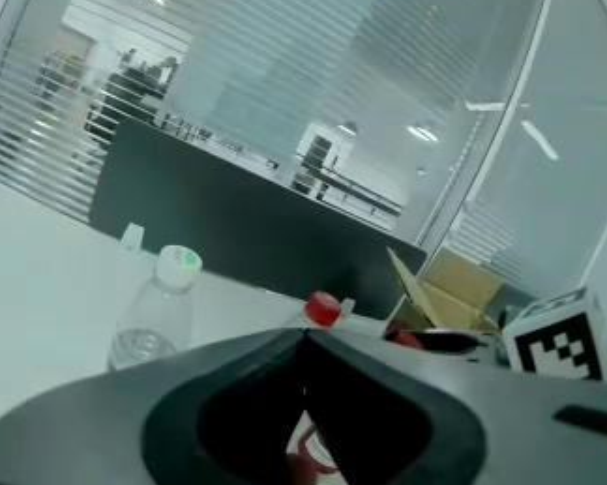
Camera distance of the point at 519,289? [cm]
~107.5 cm
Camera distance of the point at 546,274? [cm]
~111.2 cm
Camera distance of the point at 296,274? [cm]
~67.2 cm
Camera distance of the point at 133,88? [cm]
~47.5 cm
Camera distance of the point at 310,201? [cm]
~60.0 cm
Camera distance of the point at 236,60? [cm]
~50.6 cm
